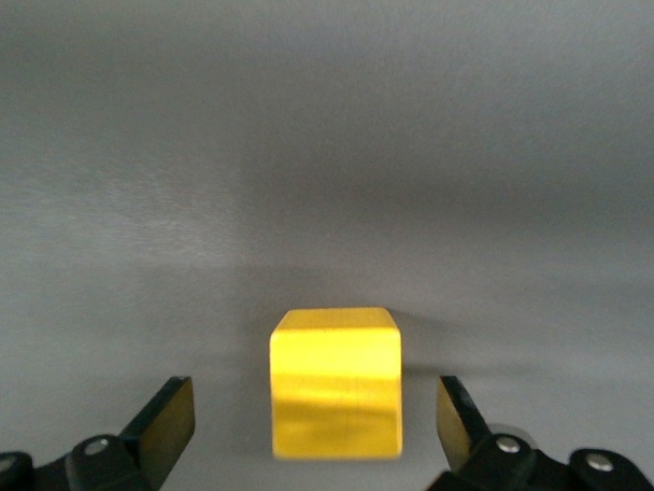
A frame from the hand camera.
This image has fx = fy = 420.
Check whether the distance from the camera to the spot at pixel [421, 446] is below 47 cm. Return a boolean.
Answer:
true
how far away is the spot at pixel [33, 113] from the camera in this shot
(Unit: centimeters)
Answer:
19.8
Say the depth of the spot at pixel [647, 143]. (Unit: centimeters)
Answer:
18.9
Can you tell if the spot at pixel [503, 10] is closer to the camera than the spot at pixel [440, 420]? Return a boolean.
Answer:
false
Range to the spot at pixel [172, 326], in centimeters?
Answer:
19.7
